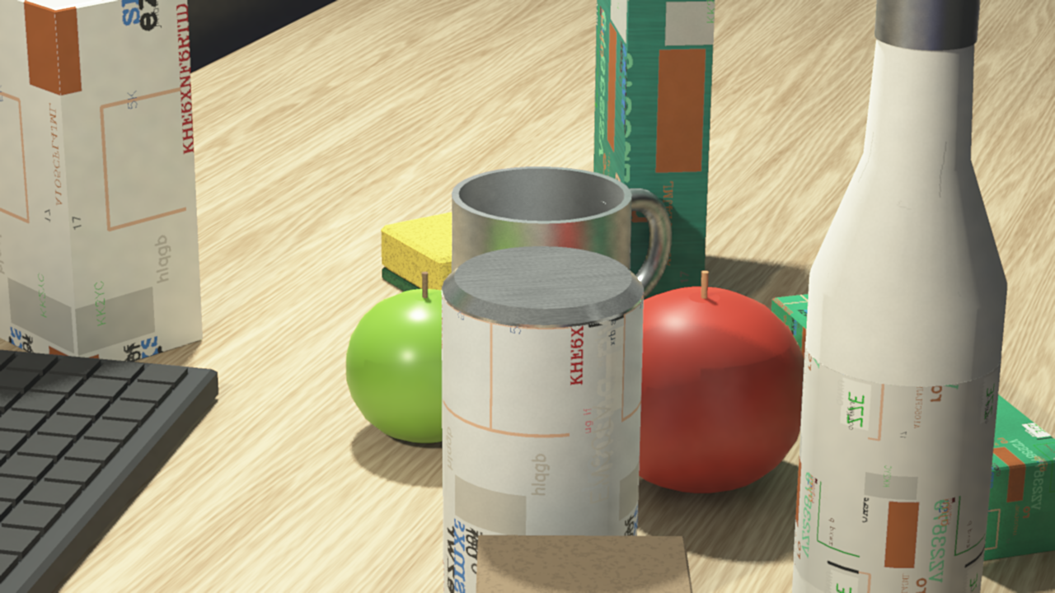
- Could you estimate how far pixel [1047, 78] is from the camera in metres? No need to be exact. Leave out the unit.
= 1.43
- What's the z-distance of the can @ [538, 399] from the camera in metres? No need to be exact. Leave out the unit.
= 0.73
- How much extra distance from the camera does pixel [589, 108] have compared with pixel [384, 357] in metres? No need to be exact. Leave out the unit.
= 0.47
- From where the camera is, is pixel [906, 64] the more distant one compared to pixel [312, 539]?
= No
